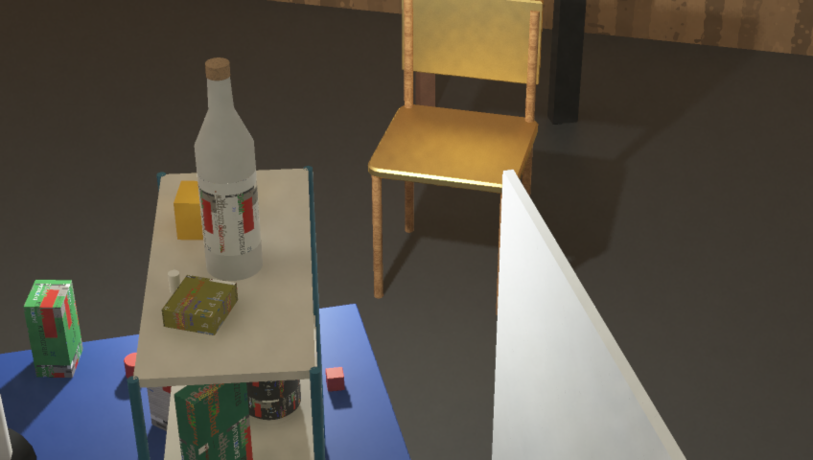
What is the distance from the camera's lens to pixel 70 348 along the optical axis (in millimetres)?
2523

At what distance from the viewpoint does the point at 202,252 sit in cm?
189.5

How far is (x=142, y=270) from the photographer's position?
4.36 m

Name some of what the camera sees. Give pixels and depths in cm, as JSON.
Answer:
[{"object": "bottle", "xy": [227, 183], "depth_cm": 175.6}]

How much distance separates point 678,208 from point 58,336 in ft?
8.77

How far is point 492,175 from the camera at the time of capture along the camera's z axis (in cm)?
394.3

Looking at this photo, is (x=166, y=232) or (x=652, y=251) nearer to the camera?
(x=166, y=232)

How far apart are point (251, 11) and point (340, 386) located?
3.78 meters

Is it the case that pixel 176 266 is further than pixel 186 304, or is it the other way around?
pixel 176 266

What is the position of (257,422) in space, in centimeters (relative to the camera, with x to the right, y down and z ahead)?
(-21.6, 27.9, 200.7)

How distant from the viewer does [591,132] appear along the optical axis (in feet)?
16.74

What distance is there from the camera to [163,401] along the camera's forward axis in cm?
237.7

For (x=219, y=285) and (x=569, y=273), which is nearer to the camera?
(x=219, y=285)

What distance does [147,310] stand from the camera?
1782 mm

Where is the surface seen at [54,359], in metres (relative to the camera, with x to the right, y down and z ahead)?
(-0.641, 0.236, 2.519)

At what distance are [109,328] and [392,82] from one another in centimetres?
179.8

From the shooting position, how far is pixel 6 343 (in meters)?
4.05

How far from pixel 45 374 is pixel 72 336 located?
0.09 meters
